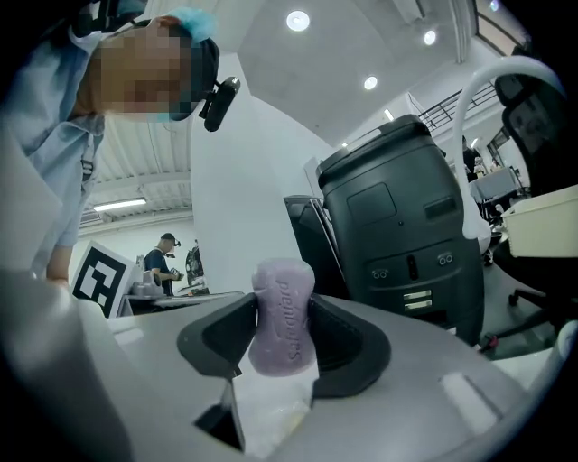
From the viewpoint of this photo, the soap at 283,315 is 94 mm away.
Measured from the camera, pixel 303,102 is 3405 mm away.
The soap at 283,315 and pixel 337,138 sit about 6873 mm from each other.
